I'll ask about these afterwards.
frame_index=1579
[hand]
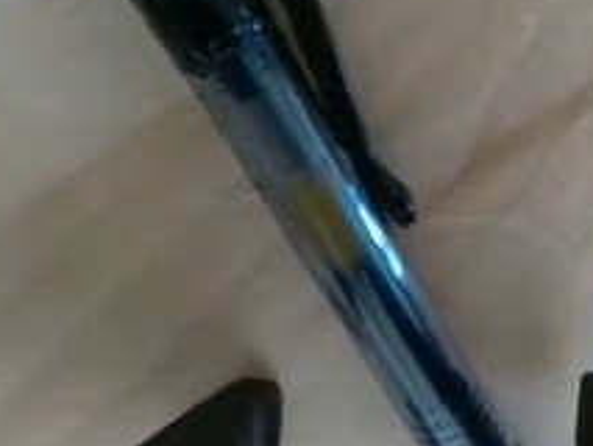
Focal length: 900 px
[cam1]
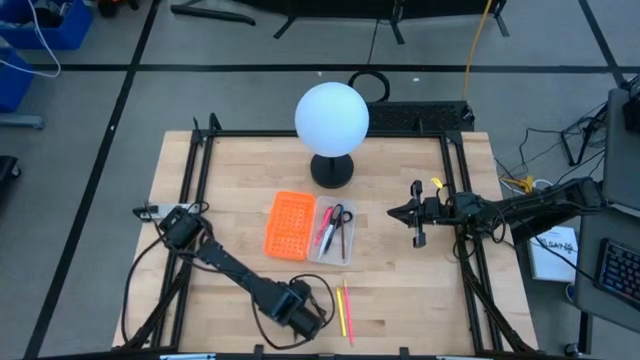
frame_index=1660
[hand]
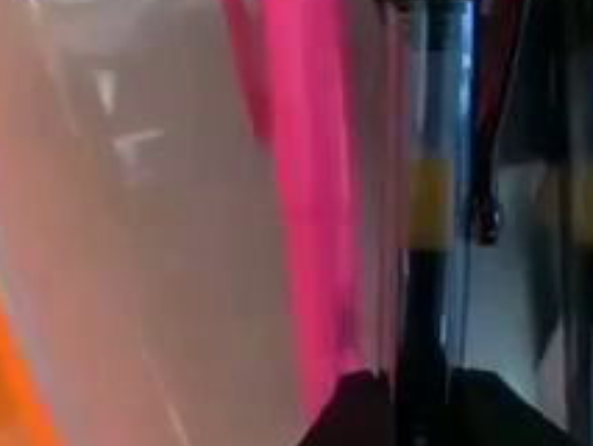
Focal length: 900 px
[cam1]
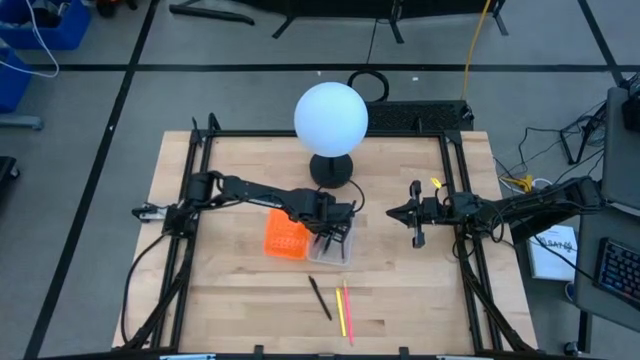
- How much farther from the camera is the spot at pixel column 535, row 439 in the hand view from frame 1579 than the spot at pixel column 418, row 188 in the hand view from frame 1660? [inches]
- 0.8 in
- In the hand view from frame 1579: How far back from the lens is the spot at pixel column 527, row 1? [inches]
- 3.9 in
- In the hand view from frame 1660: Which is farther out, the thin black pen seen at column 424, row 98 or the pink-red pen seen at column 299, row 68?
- the pink-red pen
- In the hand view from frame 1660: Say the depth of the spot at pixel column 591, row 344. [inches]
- 4.7 in
